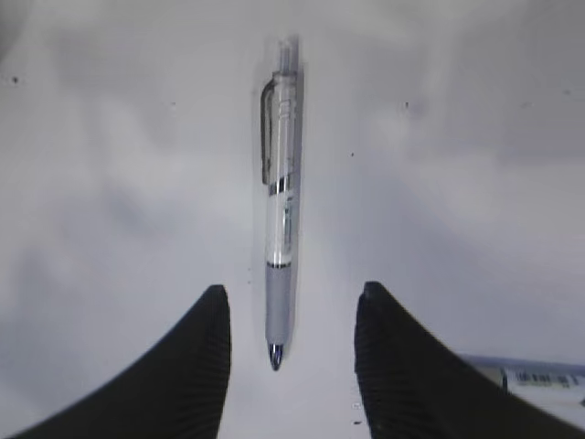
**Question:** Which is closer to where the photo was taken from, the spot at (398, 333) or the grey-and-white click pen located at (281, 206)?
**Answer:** spot at (398, 333)

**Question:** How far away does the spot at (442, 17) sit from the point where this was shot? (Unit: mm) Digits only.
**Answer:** 181

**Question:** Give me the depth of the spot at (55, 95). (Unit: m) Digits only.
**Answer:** 0.217

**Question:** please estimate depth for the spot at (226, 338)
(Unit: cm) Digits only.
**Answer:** 11.0

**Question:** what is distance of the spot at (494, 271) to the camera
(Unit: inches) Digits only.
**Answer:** 7.9

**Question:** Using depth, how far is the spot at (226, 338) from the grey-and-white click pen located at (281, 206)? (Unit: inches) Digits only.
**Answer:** 4.0

